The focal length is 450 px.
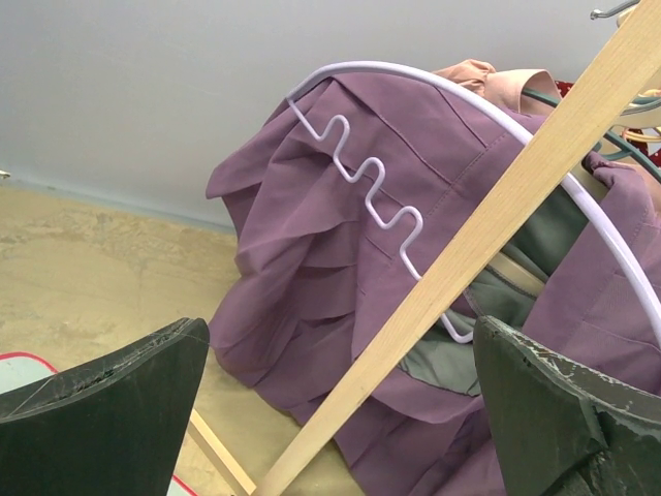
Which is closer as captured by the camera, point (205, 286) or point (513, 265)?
point (513, 265)

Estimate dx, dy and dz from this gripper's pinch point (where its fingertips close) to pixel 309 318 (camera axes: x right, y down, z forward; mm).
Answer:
(-26, 51, 342)

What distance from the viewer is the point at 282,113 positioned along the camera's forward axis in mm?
416

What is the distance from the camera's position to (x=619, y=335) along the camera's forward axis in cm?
32.2

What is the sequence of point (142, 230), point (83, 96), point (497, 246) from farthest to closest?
1. point (142, 230)
2. point (83, 96)
3. point (497, 246)

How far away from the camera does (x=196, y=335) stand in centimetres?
14.2

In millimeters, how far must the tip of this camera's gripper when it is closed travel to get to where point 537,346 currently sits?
64

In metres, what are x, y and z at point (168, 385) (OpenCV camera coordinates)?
(-0.043, 0.037, 0.122)

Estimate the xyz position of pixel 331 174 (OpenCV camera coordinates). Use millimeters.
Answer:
(1, -65, 396)

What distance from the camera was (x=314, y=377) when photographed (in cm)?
53.4

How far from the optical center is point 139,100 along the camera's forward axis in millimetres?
663

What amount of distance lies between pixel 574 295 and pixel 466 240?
0.134 metres

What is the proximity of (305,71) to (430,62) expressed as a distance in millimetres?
188

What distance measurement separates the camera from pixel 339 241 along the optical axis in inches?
16.50

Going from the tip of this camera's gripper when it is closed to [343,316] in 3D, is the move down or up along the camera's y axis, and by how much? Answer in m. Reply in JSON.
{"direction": "down", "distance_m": 0.047}

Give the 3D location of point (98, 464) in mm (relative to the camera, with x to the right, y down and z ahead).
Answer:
(-46, 43, 91)

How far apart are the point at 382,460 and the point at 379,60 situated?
0.550m

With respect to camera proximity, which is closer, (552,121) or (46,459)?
(46,459)

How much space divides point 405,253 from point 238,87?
423 mm

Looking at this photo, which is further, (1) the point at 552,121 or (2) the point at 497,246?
(2) the point at 497,246

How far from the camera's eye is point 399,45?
0.638 m

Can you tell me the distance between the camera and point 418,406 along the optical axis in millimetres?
364

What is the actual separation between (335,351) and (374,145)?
9.36 inches

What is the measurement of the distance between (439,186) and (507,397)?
0.262 m

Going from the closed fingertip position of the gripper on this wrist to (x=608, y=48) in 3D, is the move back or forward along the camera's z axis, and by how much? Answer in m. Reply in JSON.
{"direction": "forward", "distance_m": 0.027}

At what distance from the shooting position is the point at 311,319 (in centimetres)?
49.4

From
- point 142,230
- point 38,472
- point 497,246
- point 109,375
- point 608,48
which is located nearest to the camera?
point 38,472
